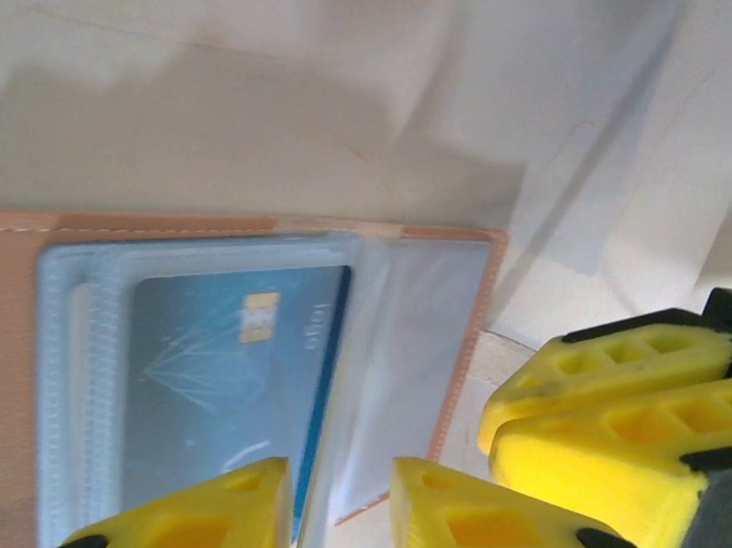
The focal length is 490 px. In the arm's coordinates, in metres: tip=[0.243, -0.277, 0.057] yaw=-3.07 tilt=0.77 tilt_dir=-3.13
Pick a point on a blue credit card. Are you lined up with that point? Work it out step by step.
Blue credit card: pixel (221, 376)
Where the gripper would land if it went straight down: (235, 396)
Gap right in the picture ≈ -0.003 m
Gap up in the picture ≈ 0.007 m
Picture right, in the arm's axes = (cos(yaw), sin(yaw)) = (cos(-3.07), sin(-3.07)) = (-0.997, -0.072)
Picture up, in the arm's axes = (-sin(yaw), cos(yaw)) = (0.072, -0.997)
Move = gap right * picture right + gap up * picture up = -0.003 * (-0.997, -0.072) + 0.007 * (0.072, -0.997) = (0.003, -0.007) m
Goal = tip + move = (0.243, -0.277) + (0.003, -0.007) = (0.246, -0.284) m
Length of the move = sqrt(0.003^2 + (-0.007)^2) = 0.008 m
Lined up (within 0.02 m)? 0.008 < 0.02, so yes
